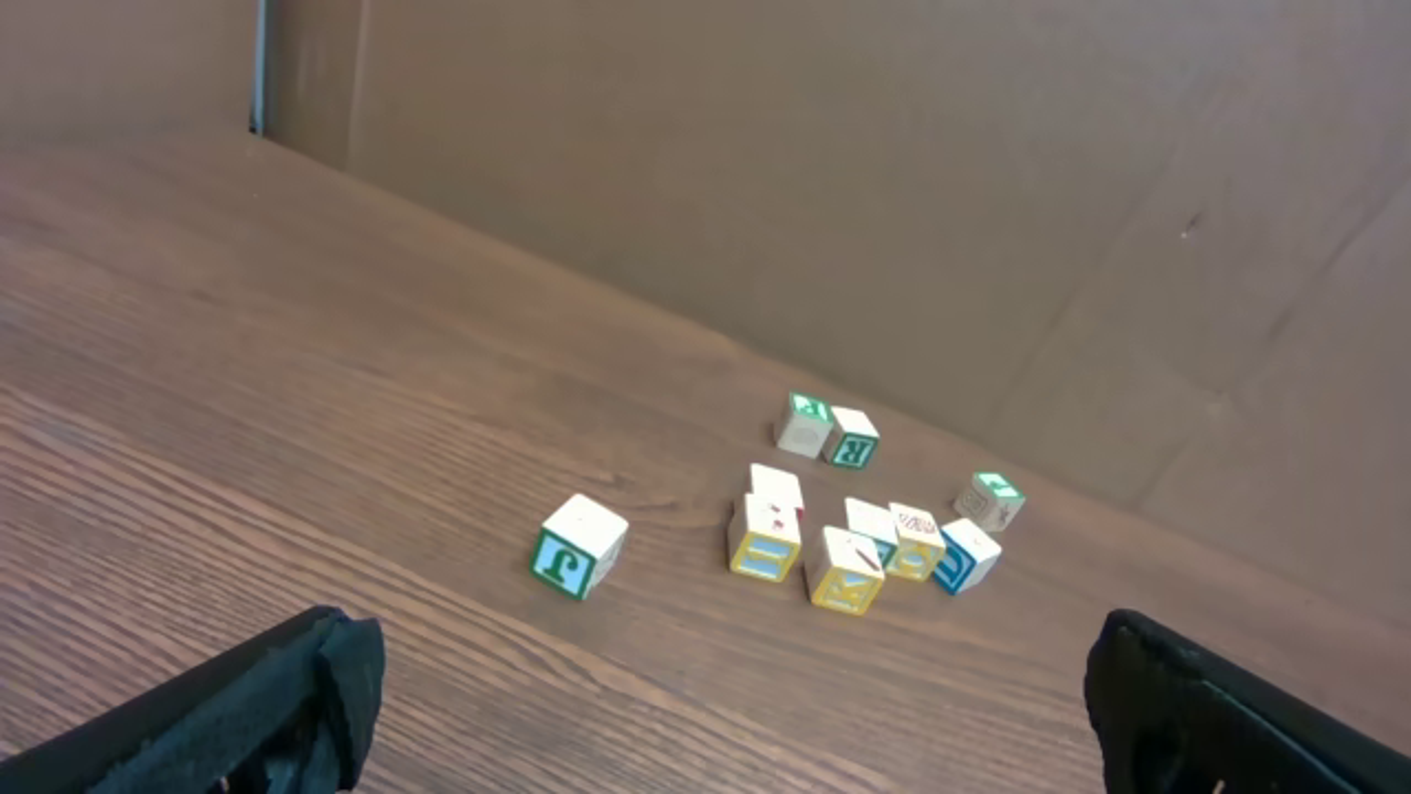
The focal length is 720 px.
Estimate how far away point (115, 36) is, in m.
0.534
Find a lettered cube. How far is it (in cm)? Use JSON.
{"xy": [845, 576], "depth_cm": 36.5}
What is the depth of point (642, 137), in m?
0.589
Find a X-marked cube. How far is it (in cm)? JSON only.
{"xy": [761, 537], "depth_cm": 36.1}
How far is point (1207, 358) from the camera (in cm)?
55.3
